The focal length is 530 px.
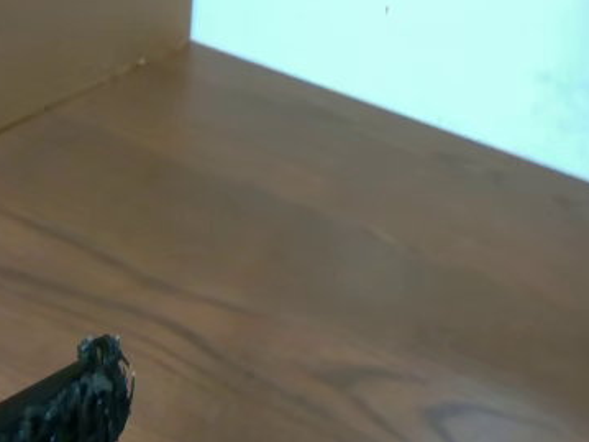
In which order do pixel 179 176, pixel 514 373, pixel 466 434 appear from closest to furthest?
1. pixel 466 434
2. pixel 514 373
3. pixel 179 176

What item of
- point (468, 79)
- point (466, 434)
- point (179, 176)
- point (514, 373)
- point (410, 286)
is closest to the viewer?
point (466, 434)

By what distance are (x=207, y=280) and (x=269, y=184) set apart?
0.620 ft

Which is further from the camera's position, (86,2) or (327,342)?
(86,2)

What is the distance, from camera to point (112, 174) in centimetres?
67.5

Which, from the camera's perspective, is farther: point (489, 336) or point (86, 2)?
point (86, 2)

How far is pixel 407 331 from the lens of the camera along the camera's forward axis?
0.54 meters

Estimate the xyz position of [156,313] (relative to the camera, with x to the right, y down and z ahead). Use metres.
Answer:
(-0.127, 0.085, 0.522)

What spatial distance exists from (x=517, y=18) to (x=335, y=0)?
294 millimetres

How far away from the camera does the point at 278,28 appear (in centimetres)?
93.1

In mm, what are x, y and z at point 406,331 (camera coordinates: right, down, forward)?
(115, 113, 543)

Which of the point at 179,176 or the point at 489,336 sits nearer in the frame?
the point at 489,336

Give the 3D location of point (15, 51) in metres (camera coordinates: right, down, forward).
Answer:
(-0.337, -0.206, 0.685)

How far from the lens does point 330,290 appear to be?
22.67 inches

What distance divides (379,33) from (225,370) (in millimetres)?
616

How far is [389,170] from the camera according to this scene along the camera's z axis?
779 mm

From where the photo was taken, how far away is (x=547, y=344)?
1.817 feet

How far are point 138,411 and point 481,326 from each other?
1.134 ft

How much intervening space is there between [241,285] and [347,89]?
505mm

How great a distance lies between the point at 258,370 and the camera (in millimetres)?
487

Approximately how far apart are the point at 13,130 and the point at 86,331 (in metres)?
0.35

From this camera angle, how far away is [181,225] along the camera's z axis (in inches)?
24.41

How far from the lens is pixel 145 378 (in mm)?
468
